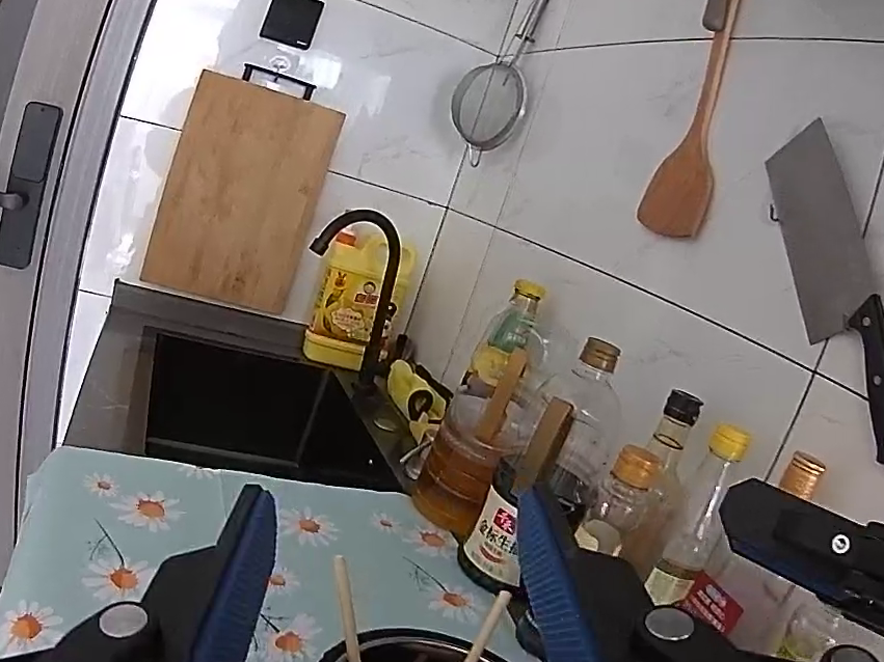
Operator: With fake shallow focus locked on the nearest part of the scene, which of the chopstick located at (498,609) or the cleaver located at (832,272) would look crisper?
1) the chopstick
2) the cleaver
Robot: 1
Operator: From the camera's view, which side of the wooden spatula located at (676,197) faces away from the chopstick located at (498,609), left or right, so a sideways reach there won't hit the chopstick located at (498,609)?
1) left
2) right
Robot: 2
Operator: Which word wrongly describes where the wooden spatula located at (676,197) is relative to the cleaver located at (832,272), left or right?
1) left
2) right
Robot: 2
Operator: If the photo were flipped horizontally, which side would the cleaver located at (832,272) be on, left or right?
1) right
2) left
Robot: 2
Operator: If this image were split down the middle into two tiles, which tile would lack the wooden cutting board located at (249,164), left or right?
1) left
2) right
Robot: 2
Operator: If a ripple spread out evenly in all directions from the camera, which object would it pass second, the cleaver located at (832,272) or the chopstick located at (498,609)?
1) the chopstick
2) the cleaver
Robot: 2
